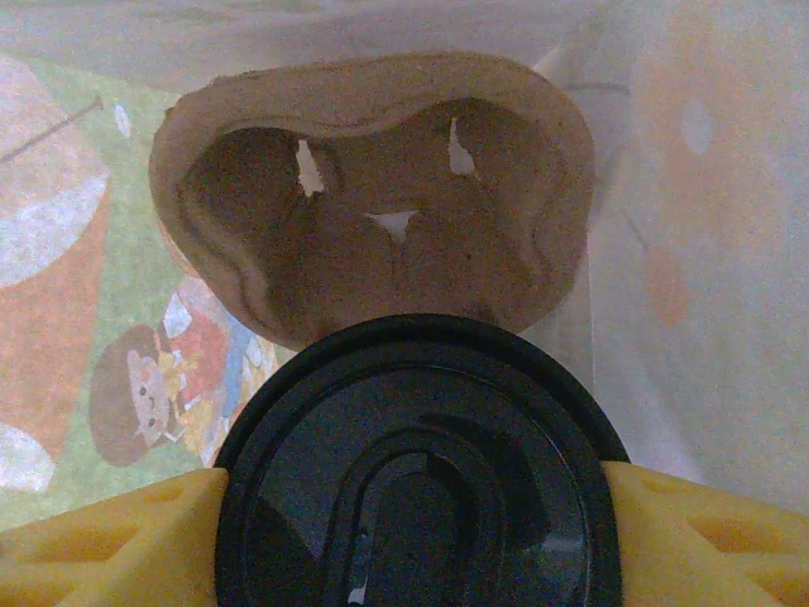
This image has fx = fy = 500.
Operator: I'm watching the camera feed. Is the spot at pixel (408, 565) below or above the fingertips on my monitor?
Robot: Below.
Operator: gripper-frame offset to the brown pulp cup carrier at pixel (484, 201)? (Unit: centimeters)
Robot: Right by 2.0 cm, up by 4.1 cm and forward by 5.9 cm.
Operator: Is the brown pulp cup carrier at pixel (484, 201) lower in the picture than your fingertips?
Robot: No.
